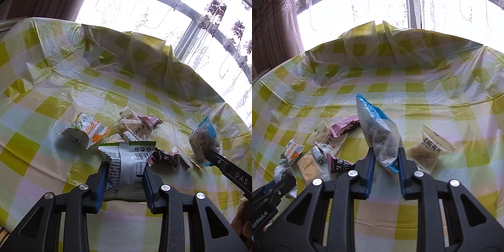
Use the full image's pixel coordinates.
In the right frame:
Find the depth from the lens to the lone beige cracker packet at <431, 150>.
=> Around 15.5 cm
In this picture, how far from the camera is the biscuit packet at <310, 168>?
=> Around 17.7 cm
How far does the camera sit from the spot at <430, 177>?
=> Around 7.3 cm
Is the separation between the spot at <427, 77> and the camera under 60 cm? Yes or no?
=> Yes
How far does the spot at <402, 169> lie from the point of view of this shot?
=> Around 8.6 cm
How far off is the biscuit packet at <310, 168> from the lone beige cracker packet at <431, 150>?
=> Around 20.0 cm
